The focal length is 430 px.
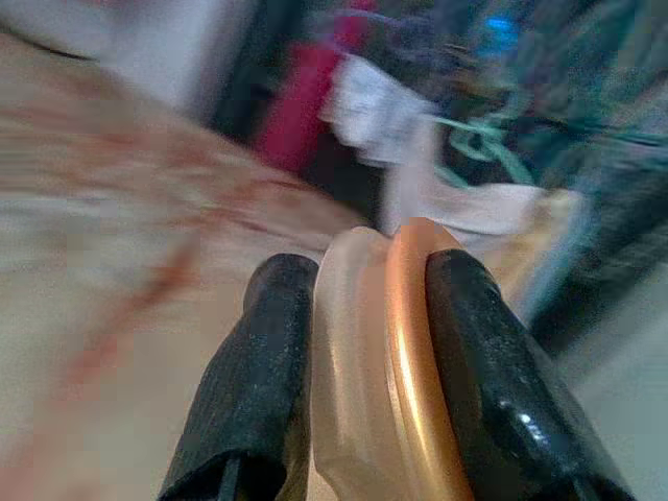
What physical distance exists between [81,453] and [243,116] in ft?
2.509

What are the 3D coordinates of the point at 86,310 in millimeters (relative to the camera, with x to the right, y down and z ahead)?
(-141, 33, 230)

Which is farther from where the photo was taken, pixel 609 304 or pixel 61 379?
pixel 609 304

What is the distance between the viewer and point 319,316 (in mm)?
79

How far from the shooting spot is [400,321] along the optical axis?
0.072 metres

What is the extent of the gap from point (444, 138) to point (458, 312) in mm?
583

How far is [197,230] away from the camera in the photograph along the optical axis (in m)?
0.349

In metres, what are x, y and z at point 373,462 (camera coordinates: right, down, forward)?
(0.005, 0.032, 0.064)

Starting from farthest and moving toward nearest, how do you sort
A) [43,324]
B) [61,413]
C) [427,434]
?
[43,324], [61,413], [427,434]

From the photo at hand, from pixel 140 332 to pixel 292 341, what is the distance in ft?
0.658

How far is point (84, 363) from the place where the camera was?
20.4cm

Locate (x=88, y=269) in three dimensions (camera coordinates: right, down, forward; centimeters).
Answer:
(-15.4, 1.2, 25.6)

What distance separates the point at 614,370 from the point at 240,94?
0.909 m

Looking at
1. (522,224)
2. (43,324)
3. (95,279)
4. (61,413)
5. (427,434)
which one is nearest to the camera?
(427,434)

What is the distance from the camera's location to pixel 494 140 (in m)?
0.623

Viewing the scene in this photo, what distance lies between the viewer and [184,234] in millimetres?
334

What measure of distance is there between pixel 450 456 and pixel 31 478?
17.1cm

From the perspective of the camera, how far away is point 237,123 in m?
0.852

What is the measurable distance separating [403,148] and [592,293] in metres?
0.511

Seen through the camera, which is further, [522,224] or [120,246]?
[522,224]

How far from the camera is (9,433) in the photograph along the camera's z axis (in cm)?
16.5

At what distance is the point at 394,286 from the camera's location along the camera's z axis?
0.078m
